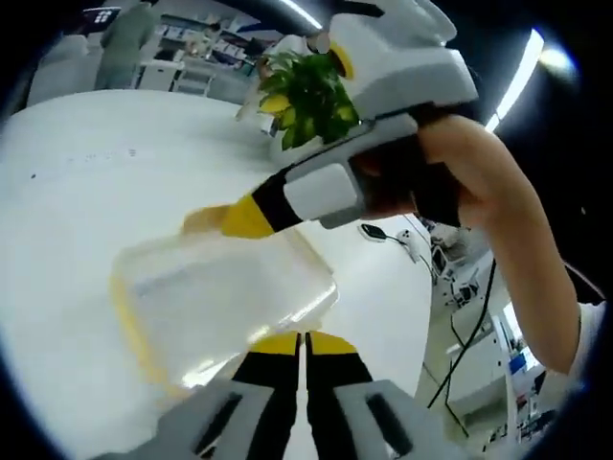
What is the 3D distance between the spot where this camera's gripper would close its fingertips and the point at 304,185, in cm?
8.4

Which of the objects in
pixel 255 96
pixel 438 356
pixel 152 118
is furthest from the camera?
pixel 438 356

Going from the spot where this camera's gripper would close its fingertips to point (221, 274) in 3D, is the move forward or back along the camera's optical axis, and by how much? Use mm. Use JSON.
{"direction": "forward", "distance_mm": 81}

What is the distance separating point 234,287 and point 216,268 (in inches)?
1.11

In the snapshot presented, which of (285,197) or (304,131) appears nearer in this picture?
(285,197)

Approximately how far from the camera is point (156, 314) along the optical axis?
5.25 inches

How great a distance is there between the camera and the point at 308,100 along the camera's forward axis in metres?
0.345

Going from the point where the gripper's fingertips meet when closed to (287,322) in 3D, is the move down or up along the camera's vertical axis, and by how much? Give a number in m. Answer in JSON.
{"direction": "down", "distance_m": 0.043}

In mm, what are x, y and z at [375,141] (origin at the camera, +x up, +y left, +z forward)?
(39, -29, 70)

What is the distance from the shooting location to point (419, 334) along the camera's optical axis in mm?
336

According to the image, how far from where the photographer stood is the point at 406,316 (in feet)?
1.170

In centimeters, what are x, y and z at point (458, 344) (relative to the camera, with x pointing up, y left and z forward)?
(-156.5, -229.4, 198.1)

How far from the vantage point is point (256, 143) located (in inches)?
21.29

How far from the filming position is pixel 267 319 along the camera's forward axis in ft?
0.656

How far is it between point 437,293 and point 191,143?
149.96 inches

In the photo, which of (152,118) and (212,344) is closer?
(212,344)

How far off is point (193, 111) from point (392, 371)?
81.9 centimetres

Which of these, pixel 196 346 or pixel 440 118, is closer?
pixel 440 118

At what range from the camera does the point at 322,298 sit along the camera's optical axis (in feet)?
0.877

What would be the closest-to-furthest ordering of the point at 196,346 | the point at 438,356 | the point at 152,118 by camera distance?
the point at 196,346
the point at 152,118
the point at 438,356

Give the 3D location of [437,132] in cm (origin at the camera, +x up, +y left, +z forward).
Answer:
(4.5, -5.7, 6.3)

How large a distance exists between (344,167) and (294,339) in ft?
0.287

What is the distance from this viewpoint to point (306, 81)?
32.6 centimetres

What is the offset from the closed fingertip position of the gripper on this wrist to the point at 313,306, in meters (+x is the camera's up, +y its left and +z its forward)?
(-0.037, -0.017, 0.125)

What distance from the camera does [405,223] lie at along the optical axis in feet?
3.117

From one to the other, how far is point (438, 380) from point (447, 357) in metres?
0.548

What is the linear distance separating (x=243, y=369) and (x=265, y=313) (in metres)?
0.141
